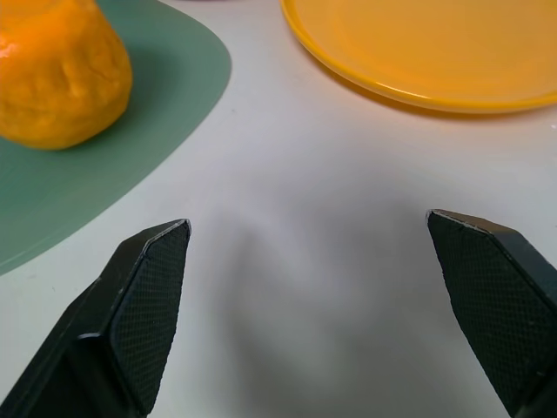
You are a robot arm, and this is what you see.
Find the depth of the orange seen at <60, 73>. In centimetres, please. Round it. 13
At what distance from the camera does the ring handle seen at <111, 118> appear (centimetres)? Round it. No ring handle in view.
Could you tell me how far apart the spot at <260, 251> and the spot at <488, 296> really are (centimetres)? Round it. 8
